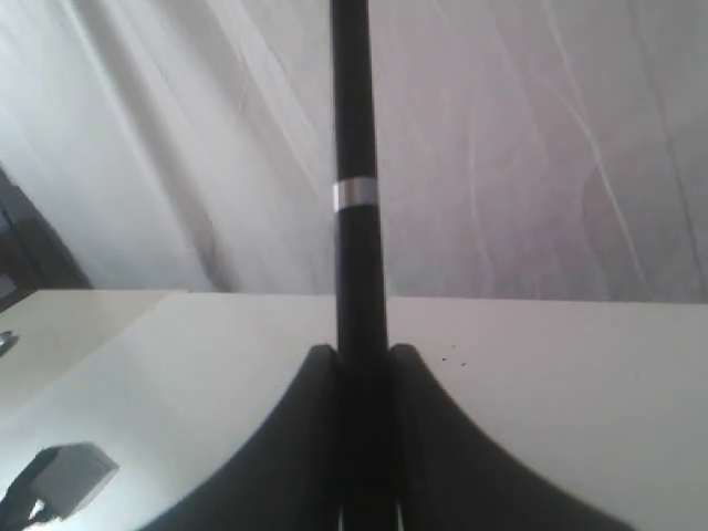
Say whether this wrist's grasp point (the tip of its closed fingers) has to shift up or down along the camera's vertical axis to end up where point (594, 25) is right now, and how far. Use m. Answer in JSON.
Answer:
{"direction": "up", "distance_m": 0.194}

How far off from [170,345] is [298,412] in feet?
2.294

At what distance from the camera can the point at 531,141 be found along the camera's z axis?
0.486 m

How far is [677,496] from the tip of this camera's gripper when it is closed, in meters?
0.218

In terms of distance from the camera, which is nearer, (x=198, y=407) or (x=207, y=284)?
(x=198, y=407)

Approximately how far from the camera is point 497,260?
1.905 ft

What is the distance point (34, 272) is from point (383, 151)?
2.110m

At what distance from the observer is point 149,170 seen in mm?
1034

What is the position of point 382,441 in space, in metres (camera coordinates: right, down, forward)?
(0.005, 0.036, 0.098)

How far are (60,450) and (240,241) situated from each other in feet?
2.255

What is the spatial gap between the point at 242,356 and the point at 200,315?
21.5cm

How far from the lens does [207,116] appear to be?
80.0 centimetres

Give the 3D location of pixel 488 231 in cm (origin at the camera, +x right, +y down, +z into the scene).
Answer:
(14.1, -1.1, 56.8)

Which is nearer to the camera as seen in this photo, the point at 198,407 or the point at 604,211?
the point at 604,211

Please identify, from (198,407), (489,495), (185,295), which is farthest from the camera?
(185,295)

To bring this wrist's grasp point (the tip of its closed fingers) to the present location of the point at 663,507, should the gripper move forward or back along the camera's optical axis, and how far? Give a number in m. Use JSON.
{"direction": "forward", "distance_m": 0.134}

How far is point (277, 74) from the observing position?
25.56 inches

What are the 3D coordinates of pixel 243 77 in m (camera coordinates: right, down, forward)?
(-0.139, -0.209, 0.696)

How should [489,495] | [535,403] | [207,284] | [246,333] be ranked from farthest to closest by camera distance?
[207,284] → [246,333] → [535,403] → [489,495]

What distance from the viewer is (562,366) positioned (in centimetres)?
36.3

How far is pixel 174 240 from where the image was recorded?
1.121 meters

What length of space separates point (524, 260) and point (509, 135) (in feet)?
0.441

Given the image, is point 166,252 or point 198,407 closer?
point 198,407

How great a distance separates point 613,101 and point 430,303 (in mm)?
227

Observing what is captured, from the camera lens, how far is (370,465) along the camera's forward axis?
0.097 metres

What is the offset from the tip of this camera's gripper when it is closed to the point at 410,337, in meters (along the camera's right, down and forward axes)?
(0.049, 0.050, 0.356)

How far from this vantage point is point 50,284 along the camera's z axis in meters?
2.112
